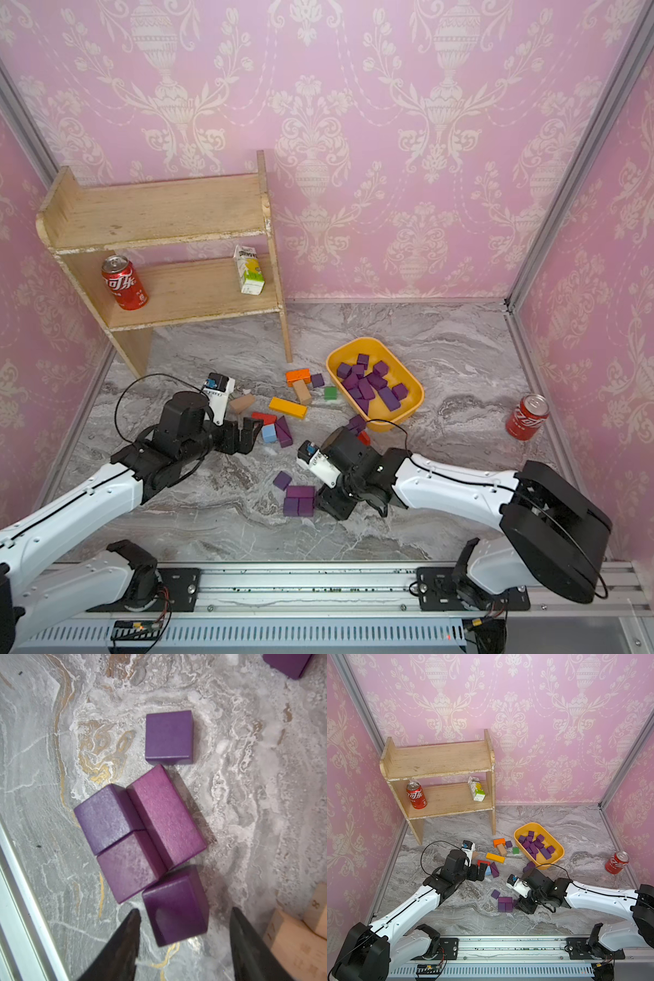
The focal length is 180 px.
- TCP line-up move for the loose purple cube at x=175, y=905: 0.4 cm to the left; 0.2 cm up
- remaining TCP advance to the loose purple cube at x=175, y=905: 0.6 cm
